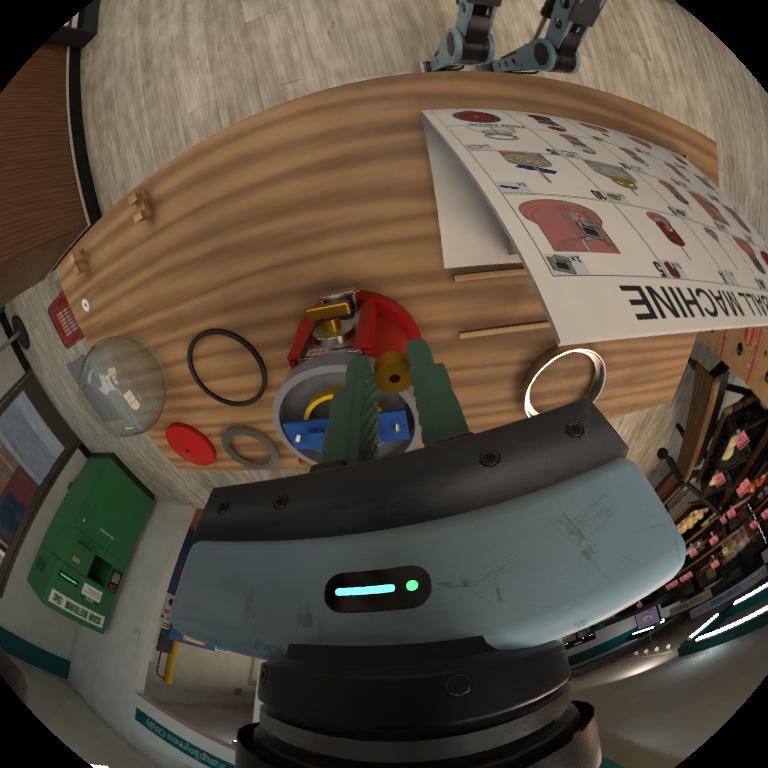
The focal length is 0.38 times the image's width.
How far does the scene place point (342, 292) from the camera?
309 mm

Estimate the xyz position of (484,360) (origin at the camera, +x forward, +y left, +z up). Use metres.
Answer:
(0.403, -0.146, 0.034)

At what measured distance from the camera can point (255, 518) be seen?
6.2 cm

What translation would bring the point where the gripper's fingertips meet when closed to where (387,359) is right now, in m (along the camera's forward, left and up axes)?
(-0.006, 0.002, 0.002)

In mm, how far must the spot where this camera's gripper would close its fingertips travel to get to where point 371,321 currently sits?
141

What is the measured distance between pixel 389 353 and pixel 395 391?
0.070 feet

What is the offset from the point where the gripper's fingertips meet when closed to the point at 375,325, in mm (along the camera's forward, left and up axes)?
(158, 13, 53)

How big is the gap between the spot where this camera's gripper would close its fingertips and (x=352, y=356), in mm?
98

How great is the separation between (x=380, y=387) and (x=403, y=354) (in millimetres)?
21

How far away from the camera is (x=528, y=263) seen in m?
0.10

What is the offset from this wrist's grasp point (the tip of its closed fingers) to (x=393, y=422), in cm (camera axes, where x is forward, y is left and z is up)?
(11.3, -0.5, -4.6)

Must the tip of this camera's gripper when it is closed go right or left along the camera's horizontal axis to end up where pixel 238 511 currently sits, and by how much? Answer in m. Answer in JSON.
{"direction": "left", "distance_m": 0.042}

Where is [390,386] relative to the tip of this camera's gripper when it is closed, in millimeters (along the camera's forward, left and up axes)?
(1, 0, -12)

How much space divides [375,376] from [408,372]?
1.7 cm

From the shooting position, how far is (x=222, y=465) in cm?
57.5

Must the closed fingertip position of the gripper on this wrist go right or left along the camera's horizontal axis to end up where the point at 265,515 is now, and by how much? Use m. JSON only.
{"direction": "left", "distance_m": 0.033}

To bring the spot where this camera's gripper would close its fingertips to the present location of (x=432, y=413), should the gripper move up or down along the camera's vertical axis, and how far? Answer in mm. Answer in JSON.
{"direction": "down", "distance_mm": 20}

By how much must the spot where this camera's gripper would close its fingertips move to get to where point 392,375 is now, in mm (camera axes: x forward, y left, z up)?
(4, -1, -6)

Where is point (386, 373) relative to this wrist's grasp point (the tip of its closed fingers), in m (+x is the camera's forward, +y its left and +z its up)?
(-0.005, 0.002, -0.005)

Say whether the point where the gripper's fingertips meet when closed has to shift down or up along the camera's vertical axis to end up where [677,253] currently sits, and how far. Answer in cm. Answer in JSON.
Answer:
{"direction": "up", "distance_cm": 6.7}
